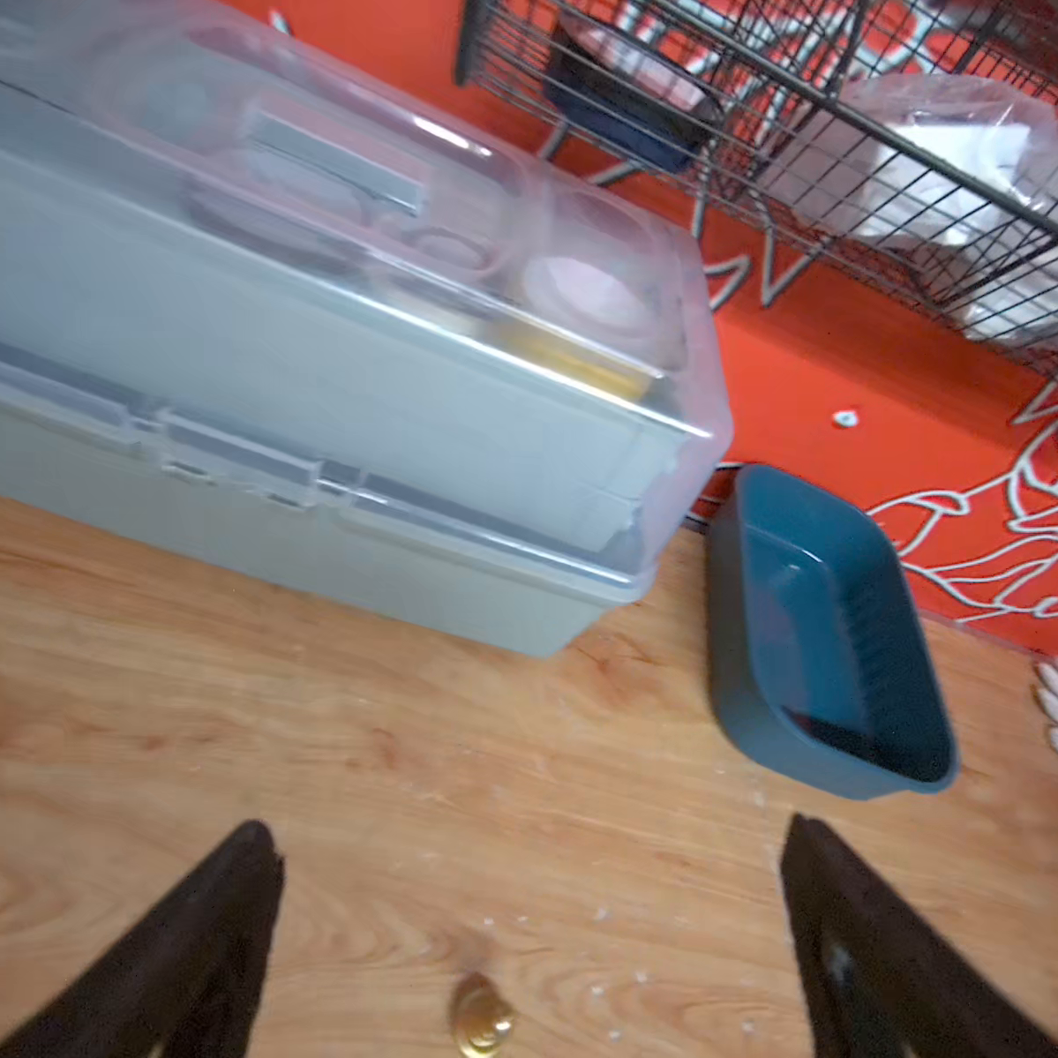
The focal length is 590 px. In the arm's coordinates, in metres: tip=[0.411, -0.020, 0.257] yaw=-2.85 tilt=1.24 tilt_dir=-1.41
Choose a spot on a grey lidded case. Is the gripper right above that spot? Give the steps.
Grey lidded case: pixel (219, 364)
Spot straight below the gripper: (328, 1009)
Error right in the image ≈ -0.102 m
Error up in the image ≈ 0.175 m
Image right, in the arm's axes = (cos(yaw), sin(yaw)) = (cos(-2.85), sin(-2.85)) = (-0.958, -0.287)
Image up, in the arm's axes = (-sin(yaw), cos(yaw)) = (0.287, -0.958)
Move = error right × image right + error up × image up = -0.102 × (-0.958, -0.287) + 0.175 × (0.287, -0.958) = (0.148, -0.138) m
New position = tip + move = (0.411, -0.020) + (0.148, -0.138) = (0.559, -0.158) m
Distance to move = √(0.148² + (-0.138)²) = 0.202 m
Lined up (within 0.02 m)? 0.202 ≥ 0.02, so no
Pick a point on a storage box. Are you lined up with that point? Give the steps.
Storage box: pixel (731, 658)
Spot straight below the gripper: (328, 1009)
Error right in the image ≈ 0.227 m
Error up in the image ≈ 0.182 m
Image right, in the arm's axes = (cos(yaw), sin(yaw)) = (cos(-2.85), sin(-2.85)) = (-0.958, -0.287)
Image up, in the arm's axes = (-sin(yaw), cos(yaw)) = (0.287, -0.958)
Move = error right × image right + error up × image up = 0.227 × (-0.958, -0.287) + 0.182 × (0.287, -0.958) = (-0.165, -0.240) m
New position = tip + move = (0.411, -0.020) + (-0.165, -0.240) = (0.246, -0.260) m
Distance to move = √((-0.165)² + (-0.240)²) = 0.291 m
Lined up (within 0.02 m)? 0.291 ≥ 0.02, so no
